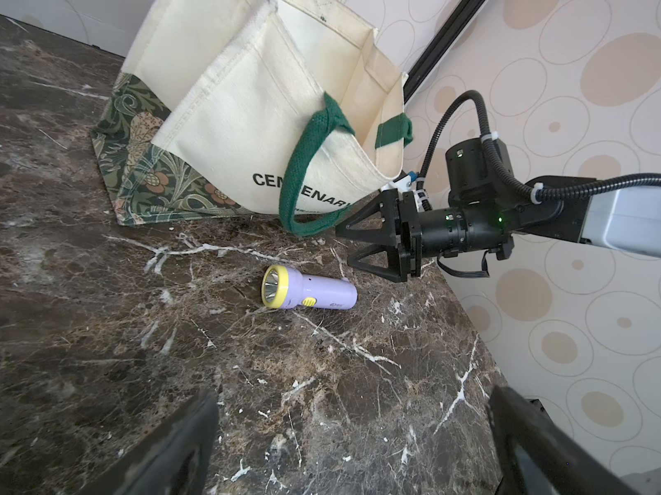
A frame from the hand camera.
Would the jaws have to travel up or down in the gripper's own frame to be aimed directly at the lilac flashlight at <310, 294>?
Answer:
Down
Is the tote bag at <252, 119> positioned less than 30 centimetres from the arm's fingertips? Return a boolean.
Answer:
True
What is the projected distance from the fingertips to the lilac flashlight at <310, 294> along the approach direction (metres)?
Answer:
0.202 metres
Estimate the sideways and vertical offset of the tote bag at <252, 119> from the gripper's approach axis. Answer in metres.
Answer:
0.081 metres left and 0.073 metres up
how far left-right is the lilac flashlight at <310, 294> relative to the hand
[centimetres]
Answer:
4.9 centimetres left
